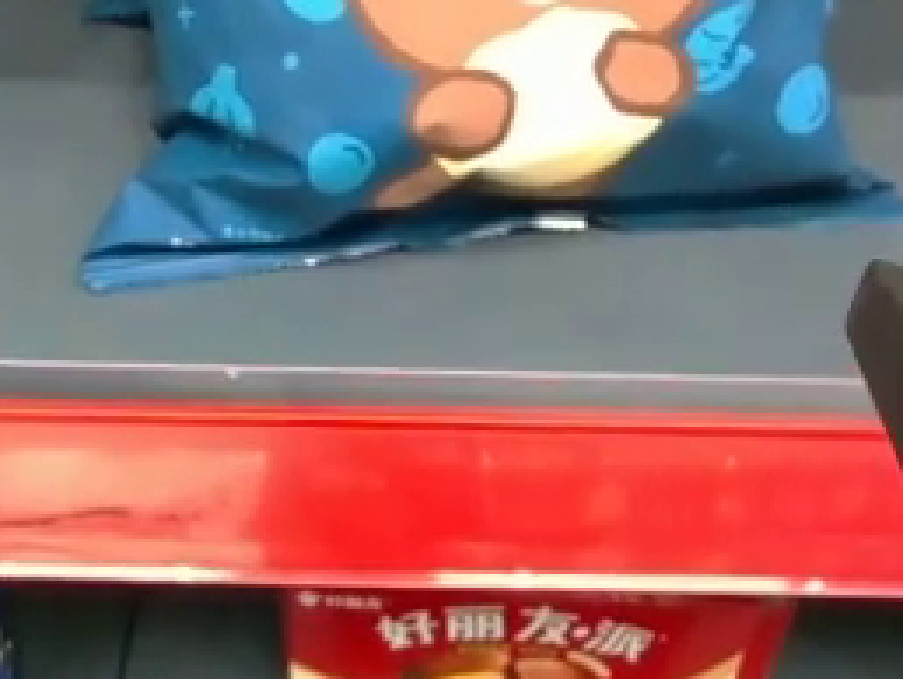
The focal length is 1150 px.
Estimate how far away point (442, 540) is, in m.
0.258
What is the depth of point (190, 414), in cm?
25.2
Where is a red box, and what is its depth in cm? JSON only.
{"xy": [649, 663], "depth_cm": 60.8}
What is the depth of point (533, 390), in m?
0.266
